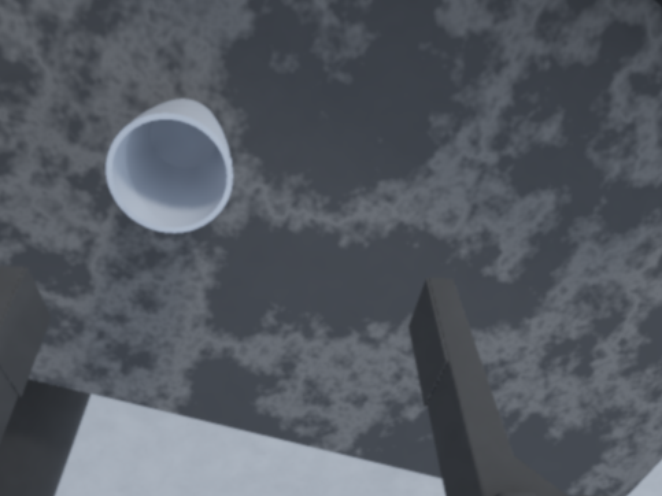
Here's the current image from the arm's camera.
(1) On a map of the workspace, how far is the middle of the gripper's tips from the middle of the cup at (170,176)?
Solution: Around 29 millimetres.
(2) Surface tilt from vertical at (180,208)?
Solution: Around 5°.
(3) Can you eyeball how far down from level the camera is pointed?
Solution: Around 62°.
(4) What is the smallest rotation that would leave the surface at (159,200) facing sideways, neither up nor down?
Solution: Around 5°.
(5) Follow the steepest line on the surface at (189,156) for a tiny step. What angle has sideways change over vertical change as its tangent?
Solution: Around 90°.
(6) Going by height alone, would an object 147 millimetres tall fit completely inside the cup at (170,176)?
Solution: No.
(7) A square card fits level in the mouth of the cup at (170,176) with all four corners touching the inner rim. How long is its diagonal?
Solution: Around 52 millimetres.
